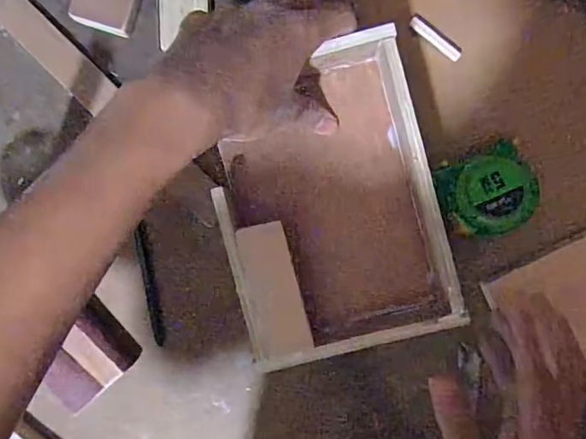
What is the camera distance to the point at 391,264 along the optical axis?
35.9 centimetres

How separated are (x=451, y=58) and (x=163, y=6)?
24.0 cm

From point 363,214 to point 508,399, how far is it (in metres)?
0.19

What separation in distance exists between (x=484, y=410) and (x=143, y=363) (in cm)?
28.4

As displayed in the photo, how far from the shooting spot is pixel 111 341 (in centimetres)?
41.2

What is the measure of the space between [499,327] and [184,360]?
0.26 m

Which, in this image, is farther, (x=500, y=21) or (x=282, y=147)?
(x=500, y=21)

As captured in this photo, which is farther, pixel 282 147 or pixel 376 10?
pixel 376 10

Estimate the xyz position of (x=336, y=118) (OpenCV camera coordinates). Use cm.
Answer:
(3.2, -7.3, 35.4)

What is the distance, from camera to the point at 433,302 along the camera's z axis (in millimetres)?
351

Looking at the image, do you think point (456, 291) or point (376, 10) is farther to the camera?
point (376, 10)

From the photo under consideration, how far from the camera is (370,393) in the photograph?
40.8 cm

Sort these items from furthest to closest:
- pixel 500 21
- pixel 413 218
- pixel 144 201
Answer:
pixel 500 21
pixel 413 218
pixel 144 201

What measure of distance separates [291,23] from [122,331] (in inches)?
11.37

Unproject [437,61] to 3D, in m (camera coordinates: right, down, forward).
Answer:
(0.119, -0.131, 0.402)

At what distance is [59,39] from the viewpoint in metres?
0.41

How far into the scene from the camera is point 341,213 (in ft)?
1.19

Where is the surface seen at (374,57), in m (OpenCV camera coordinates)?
(0.059, -0.117, 0.353)

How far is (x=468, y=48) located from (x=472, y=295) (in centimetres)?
20.3

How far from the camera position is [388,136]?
354 millimetres

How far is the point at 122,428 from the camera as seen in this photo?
423mm

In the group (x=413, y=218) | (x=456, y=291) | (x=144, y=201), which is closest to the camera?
(x=144, y=201)

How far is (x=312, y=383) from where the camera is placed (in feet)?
1.36
